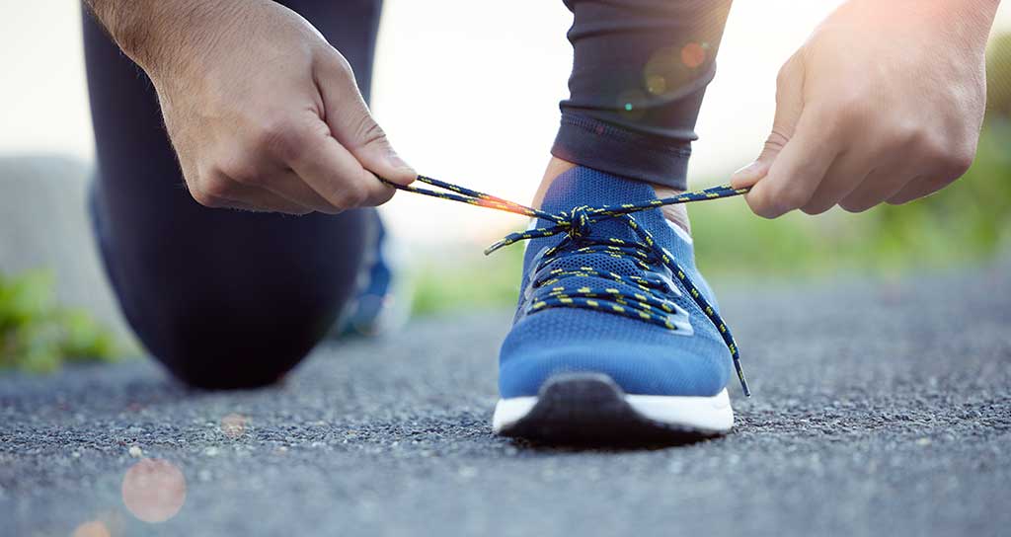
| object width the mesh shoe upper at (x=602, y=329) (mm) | 110 |
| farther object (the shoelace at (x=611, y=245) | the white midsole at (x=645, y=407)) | shoelace |
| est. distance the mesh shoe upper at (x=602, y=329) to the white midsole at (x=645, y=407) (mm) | 49 |
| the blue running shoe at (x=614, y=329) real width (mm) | 100 |
